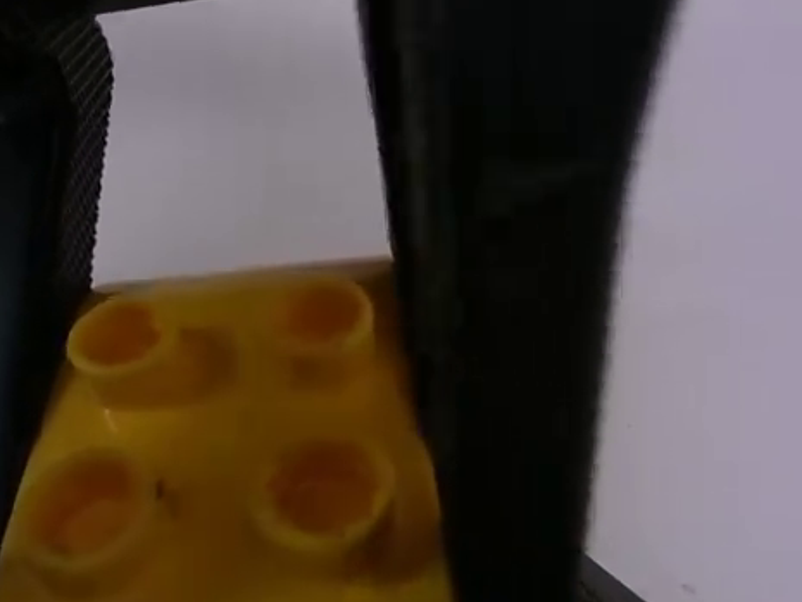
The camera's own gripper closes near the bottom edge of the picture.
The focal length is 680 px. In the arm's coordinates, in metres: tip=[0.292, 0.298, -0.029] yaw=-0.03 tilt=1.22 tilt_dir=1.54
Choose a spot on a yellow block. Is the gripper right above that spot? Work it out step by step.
Yellow block: pixel (218, 483)
Going straight down, the gripper lands at: (324, 581)
Gap right in the image ≈ -0.009 m
Gap up in the image ≈ -0.009 m, after correcting for the viewing angle (in raw pixels, the point is above the landing spot)
Image right, in the arm's axes = (cos(yaw), sin(yaw)) = (cos(-0.03), sin(-0.03)) = (1.000, -0.030)
Image up, in the arm's axes = (-sin(yaw), cos(yaw)) = (0.030, 1.000)
Move = gap right × image right + gap up × image up = -0.009 × (1.000, -0.030) + (-0.009) × (0.030, 1.000) = (-0.009, -0.009) m
New position = tip + move = (0.292, 0.298) + (-0.009, -0.009) = (0.283, 0.289) m
Distance to move = √((-0.009)² + (-0.009)²) = 0.013 m
Lined up (within 0.02 m)? 0.013 < 0.02, so yes
